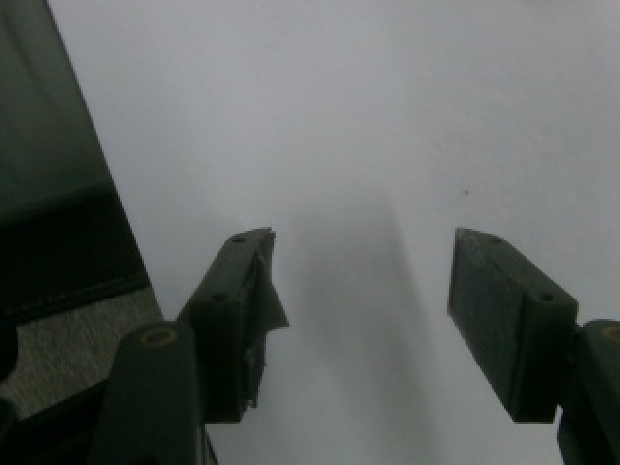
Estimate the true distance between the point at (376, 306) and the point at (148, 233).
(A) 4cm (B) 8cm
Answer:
B
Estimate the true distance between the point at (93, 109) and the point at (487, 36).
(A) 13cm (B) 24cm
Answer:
A
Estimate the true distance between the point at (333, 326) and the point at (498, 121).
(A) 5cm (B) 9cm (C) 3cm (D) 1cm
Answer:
B
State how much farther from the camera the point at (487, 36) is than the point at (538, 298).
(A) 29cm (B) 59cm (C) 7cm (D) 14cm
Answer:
C
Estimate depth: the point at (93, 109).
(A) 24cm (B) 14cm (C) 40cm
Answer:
B
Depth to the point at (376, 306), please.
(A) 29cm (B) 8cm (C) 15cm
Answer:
C
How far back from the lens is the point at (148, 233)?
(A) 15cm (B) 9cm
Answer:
A
